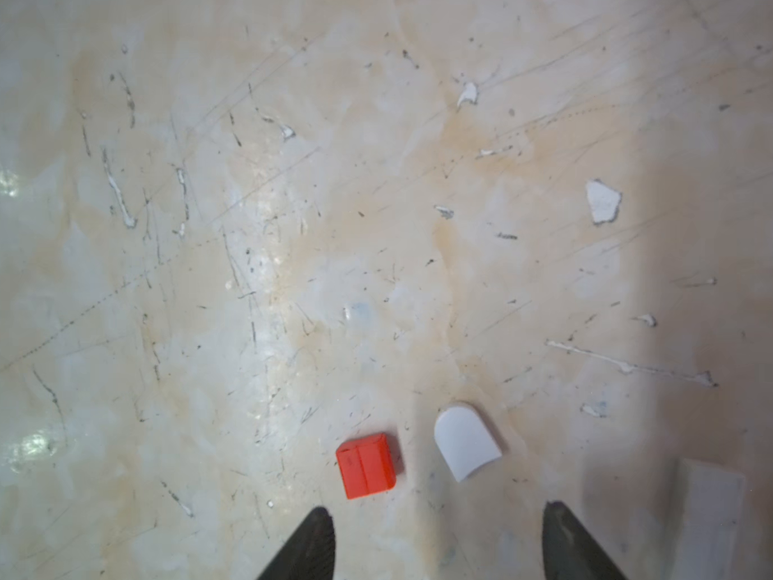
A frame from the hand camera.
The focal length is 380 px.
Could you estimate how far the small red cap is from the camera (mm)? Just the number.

127

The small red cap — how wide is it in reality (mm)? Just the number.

17

